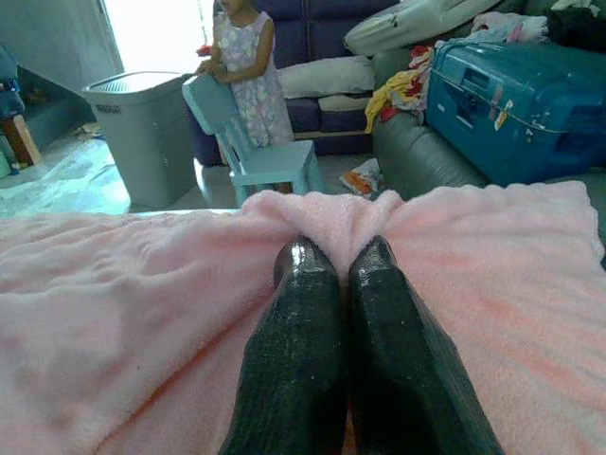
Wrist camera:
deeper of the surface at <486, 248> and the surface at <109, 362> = the surface at <486, 248>
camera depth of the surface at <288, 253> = 9 cm
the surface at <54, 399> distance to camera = 9 cm
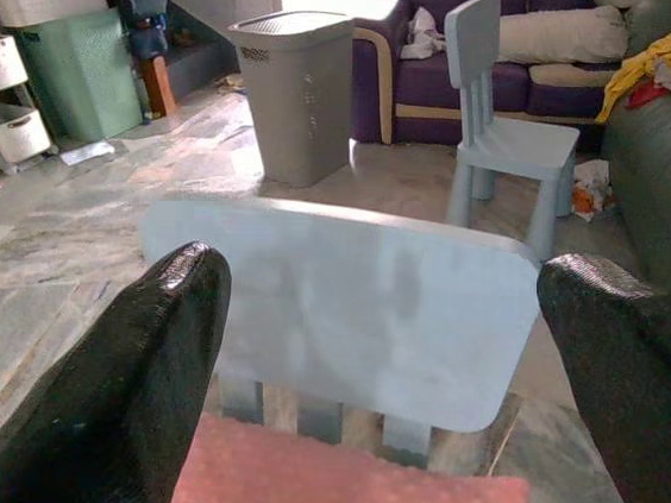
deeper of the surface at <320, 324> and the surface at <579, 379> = the surface at <320, 324>
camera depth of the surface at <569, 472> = 89 cm
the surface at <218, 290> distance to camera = 10 cm
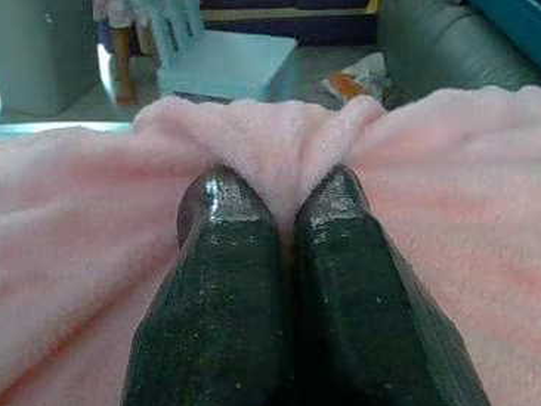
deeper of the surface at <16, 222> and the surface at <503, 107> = the surface at <503, 107>
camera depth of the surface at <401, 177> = 12 cm
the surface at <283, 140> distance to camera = 9 cm
